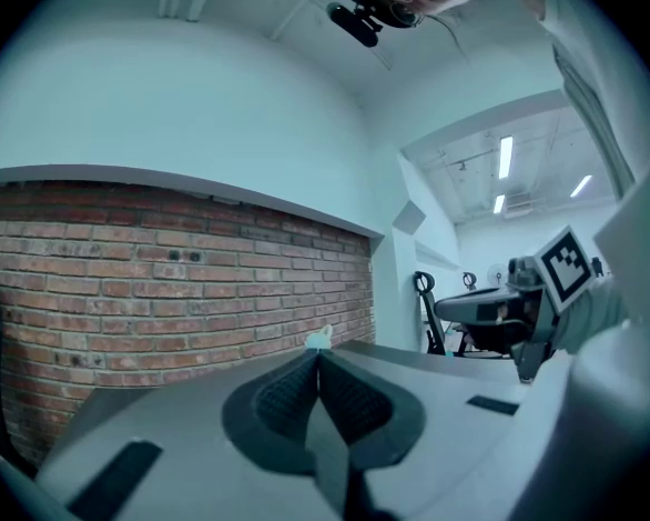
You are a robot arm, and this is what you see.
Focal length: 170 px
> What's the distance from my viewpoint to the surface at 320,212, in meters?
I'd estimate 0.749 m.
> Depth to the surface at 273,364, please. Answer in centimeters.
About 55.7 cm from the camera.
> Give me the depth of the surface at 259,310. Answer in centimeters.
60.7 cm, roughly.
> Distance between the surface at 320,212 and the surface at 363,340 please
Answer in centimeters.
~81.5 cm
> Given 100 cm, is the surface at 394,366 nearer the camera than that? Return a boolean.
True
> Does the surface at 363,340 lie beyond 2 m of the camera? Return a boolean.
False
